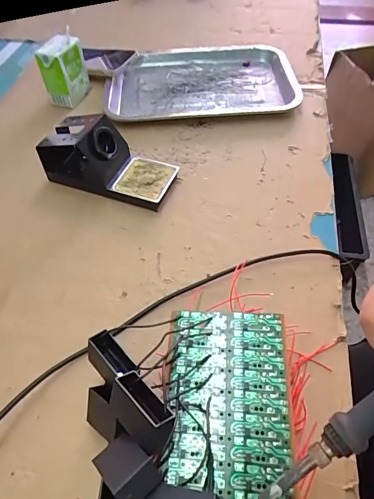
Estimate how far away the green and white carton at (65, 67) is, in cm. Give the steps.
Edges: (53, 36), (76, 106)
Real size ≈ 11.4 cm
Size in pixels = √((76 - 53)² + (106 - 36)²) = 74 px
Focal length ≈ 370 px
Distance = focal length × real size / size in pixels = 370 × 11.4 / 74 = 57.0 cm
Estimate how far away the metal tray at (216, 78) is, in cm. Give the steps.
Edges: (106, 88), (295, 77)
Real size ≈ 31.8 cm
Size in pixels = √((295 - 106)² + (88 - 77)²) = 189 px
Distance = focal length × real size / size in pixels = 370 × 31.8 / 189 = 62.3 cm
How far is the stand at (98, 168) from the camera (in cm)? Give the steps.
Edges: (42, 140), (176, 178)
Real size ≈ 17.6 cm
Size in pixels = √((176 - 42)² + (178 - 140)²) = 139 px
Distance = focal length × real size / size in pixels = 370 × 17.6 / 139 = 46.8 cm
